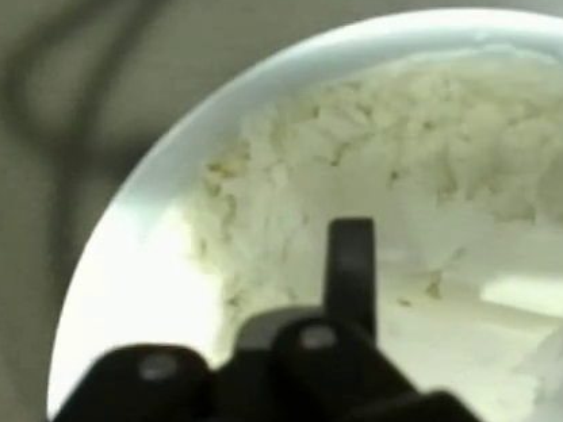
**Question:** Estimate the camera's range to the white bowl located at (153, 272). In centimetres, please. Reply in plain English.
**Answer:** The white bowl located at (153, 272) is at a depth of 19.4 centimetres.

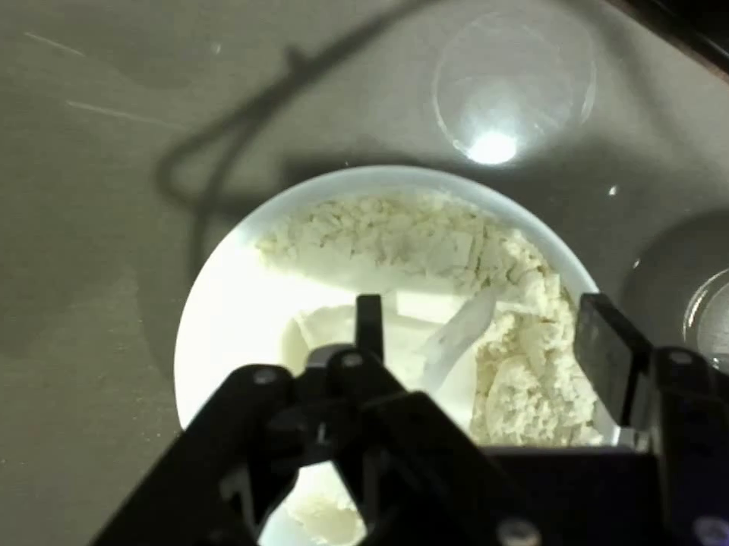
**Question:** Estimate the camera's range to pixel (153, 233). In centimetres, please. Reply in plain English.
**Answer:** Pixel (153, 233) is at a depth of 28.4 centimetres.

